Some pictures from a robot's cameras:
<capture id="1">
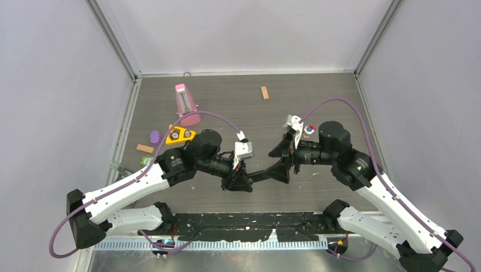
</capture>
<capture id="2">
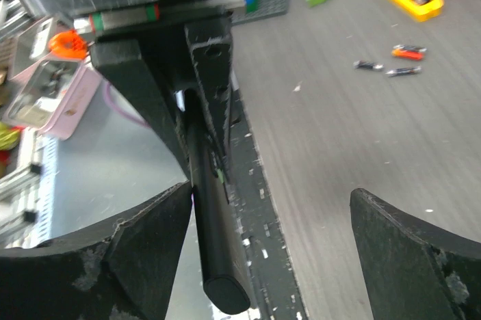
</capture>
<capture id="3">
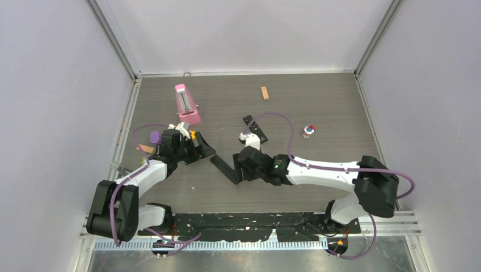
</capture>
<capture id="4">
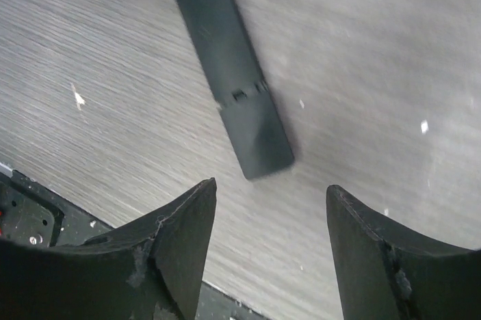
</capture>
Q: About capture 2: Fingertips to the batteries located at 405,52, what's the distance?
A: Roughly 40.0 cm
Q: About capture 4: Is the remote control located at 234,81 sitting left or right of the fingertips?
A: Left
